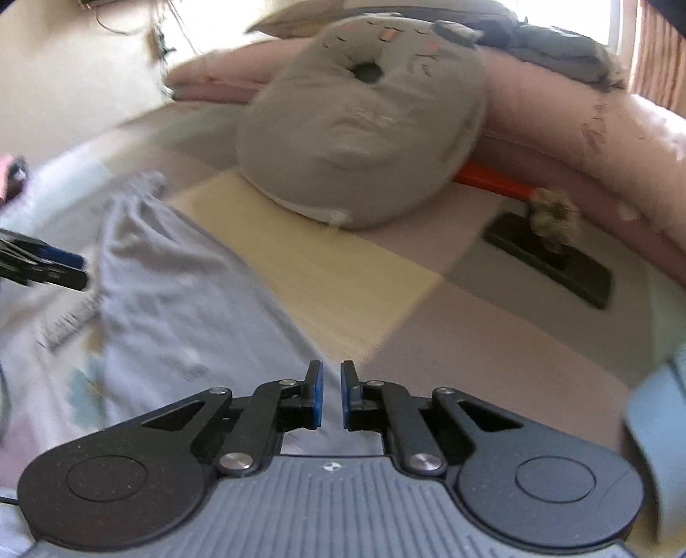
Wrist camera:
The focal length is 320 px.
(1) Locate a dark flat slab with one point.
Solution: (553, 266)
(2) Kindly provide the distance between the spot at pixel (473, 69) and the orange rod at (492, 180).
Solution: 15.9 centimetres.
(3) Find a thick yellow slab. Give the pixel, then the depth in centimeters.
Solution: I can't tell, because I don't see any thick yellow slab.
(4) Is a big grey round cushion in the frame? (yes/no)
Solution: Yes.
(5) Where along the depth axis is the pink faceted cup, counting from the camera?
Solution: I'd need a view that shows the pink faceted cup, and this one doesn't.
